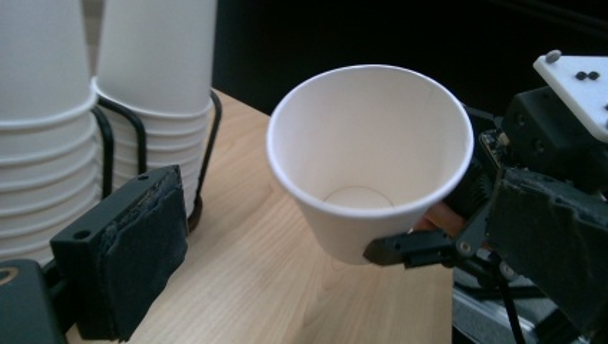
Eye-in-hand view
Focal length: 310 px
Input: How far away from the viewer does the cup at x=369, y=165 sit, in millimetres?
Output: 192 mm
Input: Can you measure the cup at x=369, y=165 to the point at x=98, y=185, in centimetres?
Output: 17.7 cm
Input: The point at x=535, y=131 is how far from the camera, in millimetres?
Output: 151 mm
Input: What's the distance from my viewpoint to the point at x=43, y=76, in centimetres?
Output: 14.0 cm
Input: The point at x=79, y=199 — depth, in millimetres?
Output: 182 mm
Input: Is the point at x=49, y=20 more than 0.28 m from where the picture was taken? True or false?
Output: false
